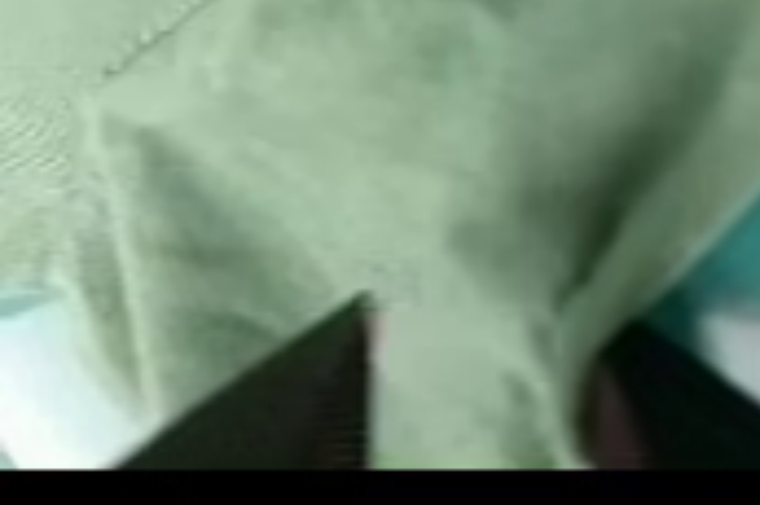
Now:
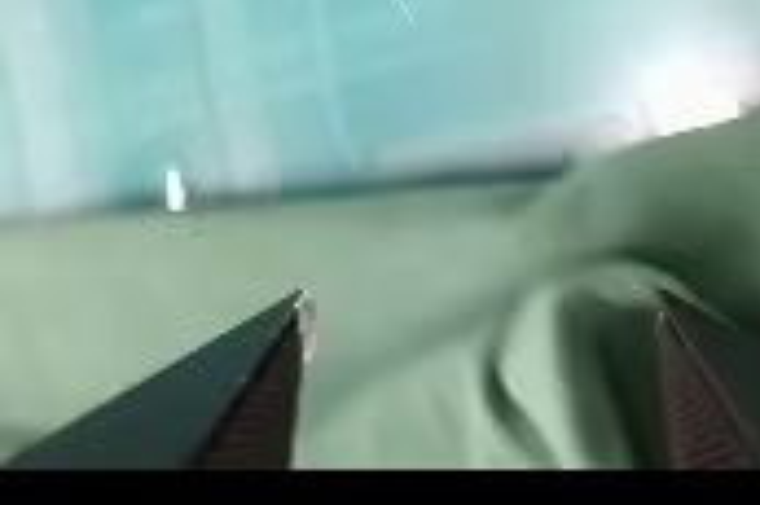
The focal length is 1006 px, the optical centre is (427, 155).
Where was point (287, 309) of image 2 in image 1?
on the gripper
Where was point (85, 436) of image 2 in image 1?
on the gripper
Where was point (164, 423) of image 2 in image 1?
on the gripper
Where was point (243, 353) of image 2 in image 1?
on the gripper
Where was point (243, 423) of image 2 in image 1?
on the gripper
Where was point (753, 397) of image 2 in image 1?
on the gripper
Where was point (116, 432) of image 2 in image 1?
on the gripper
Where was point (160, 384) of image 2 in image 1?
on the gripper
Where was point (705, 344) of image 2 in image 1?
on the gripper
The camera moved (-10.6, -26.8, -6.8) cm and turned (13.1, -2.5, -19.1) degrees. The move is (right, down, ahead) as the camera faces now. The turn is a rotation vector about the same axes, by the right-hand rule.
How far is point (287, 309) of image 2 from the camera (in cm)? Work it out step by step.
Same point in image 1: it moves with the camera, so can't triangulate
Depth by eye ~ 18.5 cm
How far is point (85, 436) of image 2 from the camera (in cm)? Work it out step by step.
Same point in image 1: it moves with the camera, so can't triangulate
Depth by eye ~ 13.5 cm
